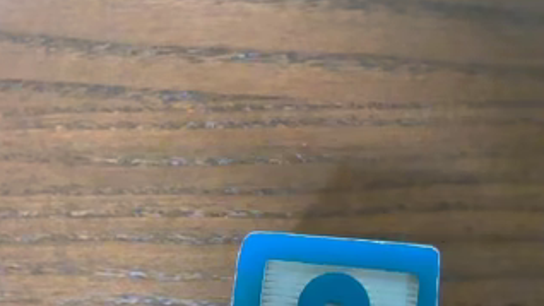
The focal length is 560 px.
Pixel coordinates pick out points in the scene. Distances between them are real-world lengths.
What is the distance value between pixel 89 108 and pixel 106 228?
28 millimetres

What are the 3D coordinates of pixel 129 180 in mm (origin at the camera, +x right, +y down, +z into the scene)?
(-30, 6, 122)

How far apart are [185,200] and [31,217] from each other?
0.113ft

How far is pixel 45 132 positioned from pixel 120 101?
0.02 meters

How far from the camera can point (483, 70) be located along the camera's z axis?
11.5 centimetres

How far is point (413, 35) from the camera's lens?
120mm

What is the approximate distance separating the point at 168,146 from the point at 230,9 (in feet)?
0.11

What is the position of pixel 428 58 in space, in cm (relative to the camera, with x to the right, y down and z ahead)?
(3.4, -2.0, 11.8)

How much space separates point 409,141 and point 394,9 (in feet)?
0.10

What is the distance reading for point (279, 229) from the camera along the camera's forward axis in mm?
114

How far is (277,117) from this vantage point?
0.12m

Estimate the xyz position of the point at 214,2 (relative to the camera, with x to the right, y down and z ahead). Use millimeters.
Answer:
(-13, -35, 131)

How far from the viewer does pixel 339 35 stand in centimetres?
12.3

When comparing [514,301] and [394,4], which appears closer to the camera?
[514,301]

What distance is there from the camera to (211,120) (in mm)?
123

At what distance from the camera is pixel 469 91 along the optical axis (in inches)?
4.52

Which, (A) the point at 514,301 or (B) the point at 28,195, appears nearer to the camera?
(A) the point at 514,301

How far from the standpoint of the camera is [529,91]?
112mm

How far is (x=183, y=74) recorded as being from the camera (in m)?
0.13

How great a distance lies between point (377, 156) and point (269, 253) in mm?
40
